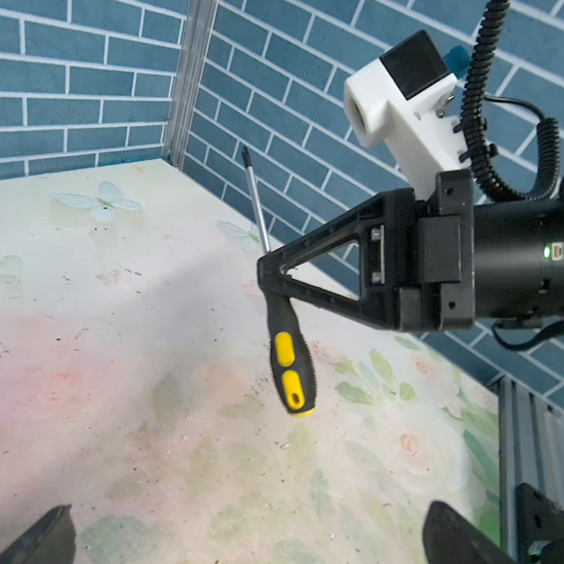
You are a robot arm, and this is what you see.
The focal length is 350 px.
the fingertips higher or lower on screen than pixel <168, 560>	higher
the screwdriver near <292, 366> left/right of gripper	right
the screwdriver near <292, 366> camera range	21.2 cm
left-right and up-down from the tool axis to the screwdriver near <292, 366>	2.8 cm right and 3.9 cm down
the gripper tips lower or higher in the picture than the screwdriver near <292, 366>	lower
